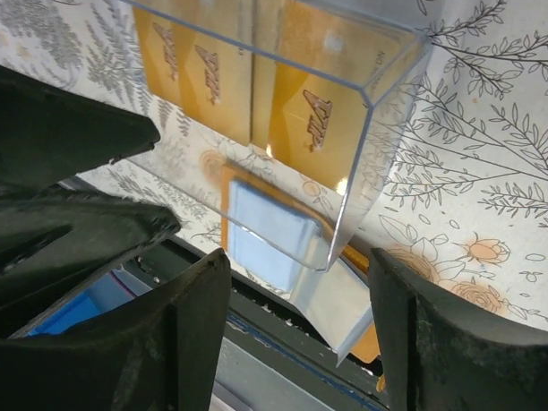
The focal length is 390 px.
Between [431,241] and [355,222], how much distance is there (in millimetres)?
44

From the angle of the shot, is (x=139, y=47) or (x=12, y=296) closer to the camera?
(x=12, y=296)

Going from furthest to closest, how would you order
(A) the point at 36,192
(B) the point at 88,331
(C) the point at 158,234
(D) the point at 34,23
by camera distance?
(D) the point at 34,23
(C) the point at 158,234
(A) the point at 36,192
(B) the point at 88,331

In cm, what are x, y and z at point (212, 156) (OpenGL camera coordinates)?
(-4.3, 3.5, -28.1)

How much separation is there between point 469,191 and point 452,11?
80 millimetres

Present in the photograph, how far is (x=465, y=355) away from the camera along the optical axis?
2.33 inches

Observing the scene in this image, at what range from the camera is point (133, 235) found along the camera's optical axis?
0.138 meters

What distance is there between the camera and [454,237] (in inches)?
7.77

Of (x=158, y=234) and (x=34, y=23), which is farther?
(x=34, y=23)

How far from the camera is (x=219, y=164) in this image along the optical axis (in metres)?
0.283

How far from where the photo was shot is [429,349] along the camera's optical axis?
0.076 metres

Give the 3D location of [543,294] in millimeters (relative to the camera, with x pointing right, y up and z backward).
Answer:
(136, -45, -185)

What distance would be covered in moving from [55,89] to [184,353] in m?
0.126

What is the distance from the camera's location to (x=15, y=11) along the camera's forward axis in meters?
0.324

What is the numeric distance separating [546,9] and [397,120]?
0.218ft

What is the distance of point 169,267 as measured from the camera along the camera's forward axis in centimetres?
45.5

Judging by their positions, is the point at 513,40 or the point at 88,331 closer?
the point at 88,331

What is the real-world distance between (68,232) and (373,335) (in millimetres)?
207

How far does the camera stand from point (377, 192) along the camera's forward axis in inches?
8.25

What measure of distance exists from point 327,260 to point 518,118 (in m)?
0.137

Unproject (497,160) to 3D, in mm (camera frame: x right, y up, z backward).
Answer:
(97, 19, -161)

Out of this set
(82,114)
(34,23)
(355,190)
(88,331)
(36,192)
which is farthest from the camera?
(34,23)

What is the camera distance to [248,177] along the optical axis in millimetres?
268
